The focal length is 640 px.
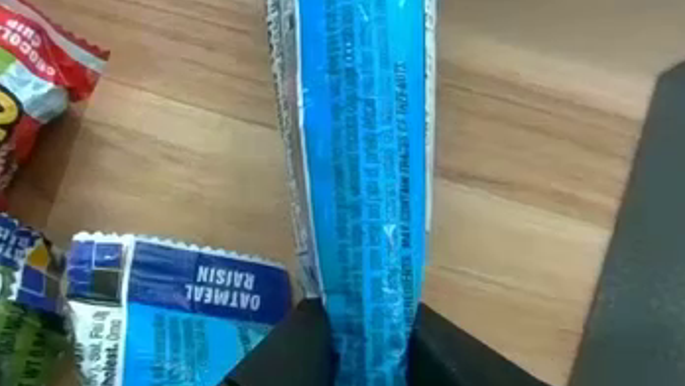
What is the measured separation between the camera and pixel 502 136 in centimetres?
13.1

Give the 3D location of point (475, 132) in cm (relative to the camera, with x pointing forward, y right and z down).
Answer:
(13.1, 2.7, -1.2)

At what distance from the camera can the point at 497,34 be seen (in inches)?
5.26

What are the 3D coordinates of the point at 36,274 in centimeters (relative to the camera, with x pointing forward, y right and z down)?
(11.6, -5.8, 1.5)

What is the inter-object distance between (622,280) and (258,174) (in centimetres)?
7.5

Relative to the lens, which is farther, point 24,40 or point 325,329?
point 24,40

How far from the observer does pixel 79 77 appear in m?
0.121

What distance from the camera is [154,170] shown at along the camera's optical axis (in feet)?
0.438

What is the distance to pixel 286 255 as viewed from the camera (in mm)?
130

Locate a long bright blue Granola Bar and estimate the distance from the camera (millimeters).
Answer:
[357, 152], 96 millimeters

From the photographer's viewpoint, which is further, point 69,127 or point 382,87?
point 69,127

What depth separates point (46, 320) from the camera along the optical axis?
0.386 feet

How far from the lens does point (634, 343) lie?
12.4cm

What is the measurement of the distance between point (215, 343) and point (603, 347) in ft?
0.243

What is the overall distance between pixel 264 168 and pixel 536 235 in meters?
0.056

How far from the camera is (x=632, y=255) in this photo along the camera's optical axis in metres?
0.127

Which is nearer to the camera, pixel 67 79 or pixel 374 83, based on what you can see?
pixel 374 83
